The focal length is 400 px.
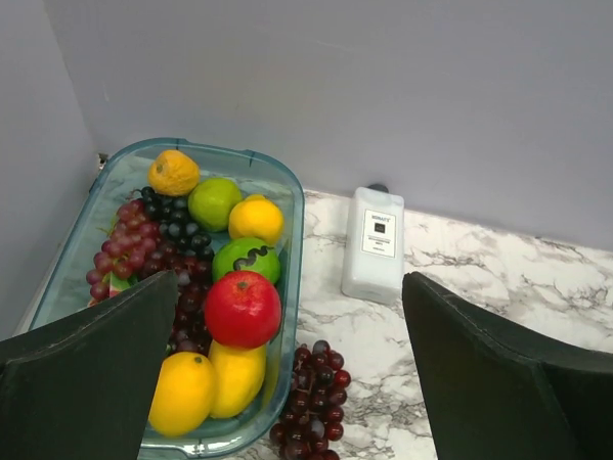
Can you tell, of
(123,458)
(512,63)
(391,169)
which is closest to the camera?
(123,458)

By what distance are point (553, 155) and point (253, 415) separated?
0.50m

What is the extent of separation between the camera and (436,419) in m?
0.11

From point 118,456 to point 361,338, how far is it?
43.6cm

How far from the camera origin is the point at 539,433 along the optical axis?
0.06 meters

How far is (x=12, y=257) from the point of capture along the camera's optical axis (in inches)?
17.68

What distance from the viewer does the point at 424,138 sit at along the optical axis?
0.54 m

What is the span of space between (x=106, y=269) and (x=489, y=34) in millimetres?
482

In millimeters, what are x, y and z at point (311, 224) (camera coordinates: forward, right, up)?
(600, 8, 8)

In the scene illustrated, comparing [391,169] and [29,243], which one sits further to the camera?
[391,169]

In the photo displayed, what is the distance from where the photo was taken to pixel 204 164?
54.7cm

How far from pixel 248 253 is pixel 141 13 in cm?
28.7

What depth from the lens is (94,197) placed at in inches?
18.24

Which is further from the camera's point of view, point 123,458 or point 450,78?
point 450,78

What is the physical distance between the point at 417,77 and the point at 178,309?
37.9 centimetres

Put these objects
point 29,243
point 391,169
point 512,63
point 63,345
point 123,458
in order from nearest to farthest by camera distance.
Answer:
point 63,345 → point 123,458 → point 512,63 → point 29,243 → point 391,169

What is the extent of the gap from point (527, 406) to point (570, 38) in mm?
475

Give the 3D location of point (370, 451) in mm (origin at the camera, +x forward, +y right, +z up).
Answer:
(443, 72, -247)

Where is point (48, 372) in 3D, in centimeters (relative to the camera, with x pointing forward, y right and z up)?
(7.6, -5.0, -2.7)

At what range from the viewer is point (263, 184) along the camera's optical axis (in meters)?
0.56

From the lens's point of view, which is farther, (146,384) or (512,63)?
(512,63)

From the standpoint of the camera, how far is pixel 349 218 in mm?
594

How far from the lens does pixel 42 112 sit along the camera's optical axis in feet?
1.51
